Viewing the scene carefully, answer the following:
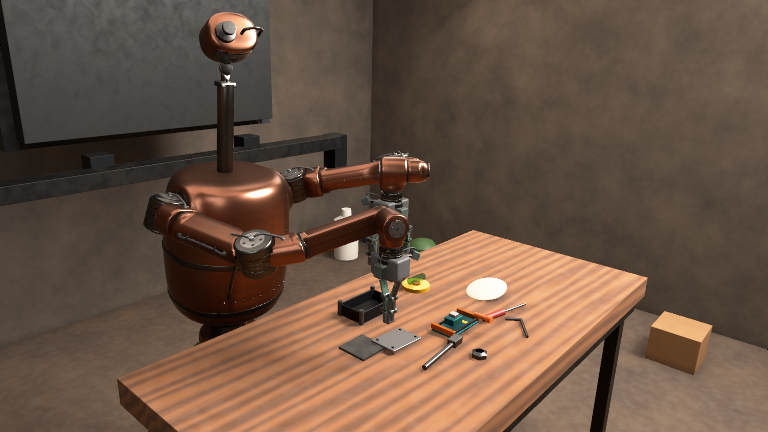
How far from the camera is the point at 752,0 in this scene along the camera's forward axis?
296.5 cm

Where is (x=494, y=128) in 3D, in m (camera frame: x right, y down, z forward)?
(0.813, -0.644, 4.140)

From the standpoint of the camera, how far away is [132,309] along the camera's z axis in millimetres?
3532

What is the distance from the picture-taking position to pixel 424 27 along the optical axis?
4359 millimetres

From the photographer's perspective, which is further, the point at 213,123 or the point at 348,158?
the point at 348,158

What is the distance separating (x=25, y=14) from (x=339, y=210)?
2.98 m

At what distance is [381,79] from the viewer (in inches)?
187.18

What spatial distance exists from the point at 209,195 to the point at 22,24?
121.2 centimetres

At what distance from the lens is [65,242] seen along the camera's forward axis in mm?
3219

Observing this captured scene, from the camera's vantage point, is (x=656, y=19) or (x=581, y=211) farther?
(x=581, y=211)

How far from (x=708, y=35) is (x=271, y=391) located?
306.0 cm

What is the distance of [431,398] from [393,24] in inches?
146.56

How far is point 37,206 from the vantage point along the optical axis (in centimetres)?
306.8

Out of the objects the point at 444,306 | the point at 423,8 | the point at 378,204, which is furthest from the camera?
the point at 423,8

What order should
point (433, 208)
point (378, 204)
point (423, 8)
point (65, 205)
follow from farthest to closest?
1. point (433, 208)
2. point (423, 8)
3. point (65, 205)
4. point (378, 204)

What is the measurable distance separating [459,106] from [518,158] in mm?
624

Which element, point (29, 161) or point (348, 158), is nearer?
point (29, 161)

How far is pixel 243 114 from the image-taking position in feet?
9.85

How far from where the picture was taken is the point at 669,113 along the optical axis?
10.967 feet

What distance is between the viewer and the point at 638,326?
3490mm

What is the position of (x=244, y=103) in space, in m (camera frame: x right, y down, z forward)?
(-0.742, -0.598, 2.993)

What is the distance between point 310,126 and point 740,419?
3314mm

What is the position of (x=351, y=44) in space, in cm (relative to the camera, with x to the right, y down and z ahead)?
(-26.3, -139.0, 456.1)
